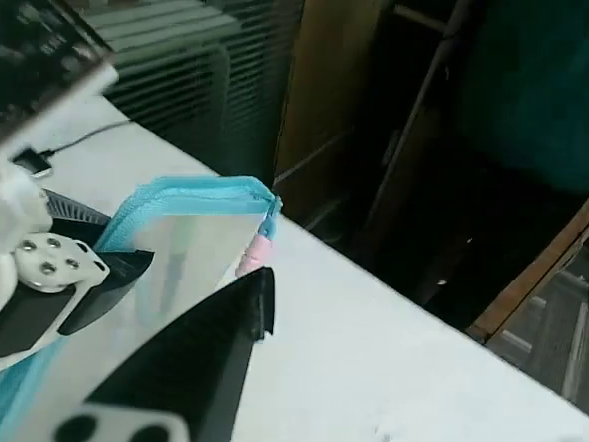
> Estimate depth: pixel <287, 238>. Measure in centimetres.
60.6 cm
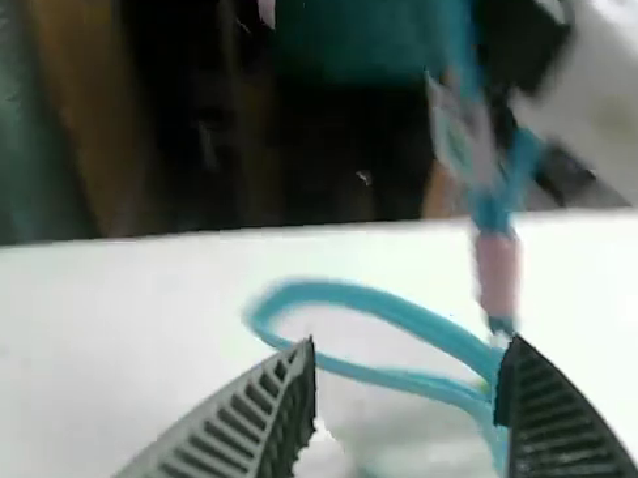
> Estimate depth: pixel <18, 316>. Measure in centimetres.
57.3 cm
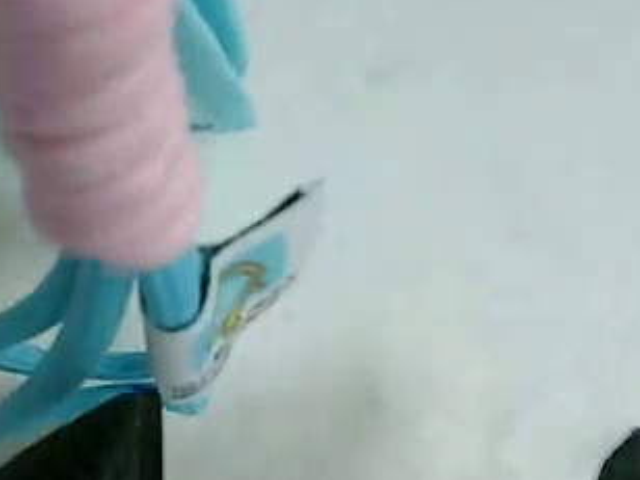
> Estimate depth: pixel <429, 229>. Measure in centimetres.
22.5 cm
